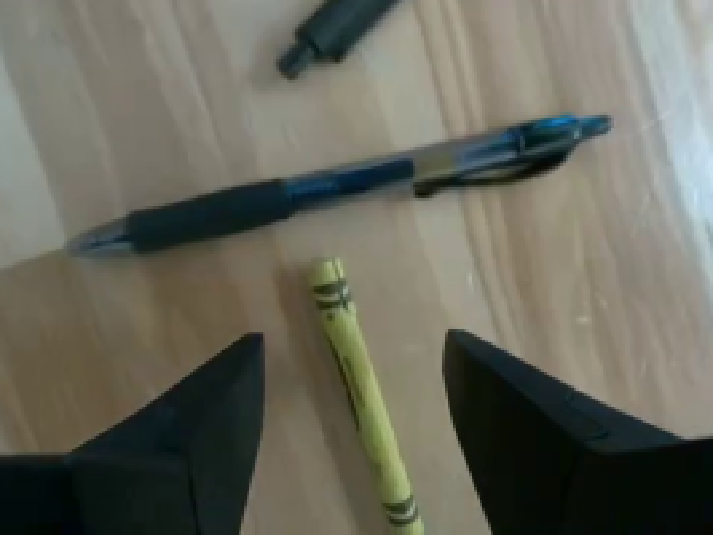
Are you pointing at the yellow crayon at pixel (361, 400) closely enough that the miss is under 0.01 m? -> No.
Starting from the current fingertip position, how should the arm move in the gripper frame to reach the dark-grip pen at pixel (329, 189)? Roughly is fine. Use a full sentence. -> The hand-frame displacement from the fingertips to the dark-grip pen at pixel (329, 189) is 0.01 m left, 0.03 m up and 0.03 m forward.
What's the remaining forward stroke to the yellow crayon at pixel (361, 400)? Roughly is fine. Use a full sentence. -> The approach depth from the fingertips to the yellow crayon at pixel (361, 400) is about 0.01 m.
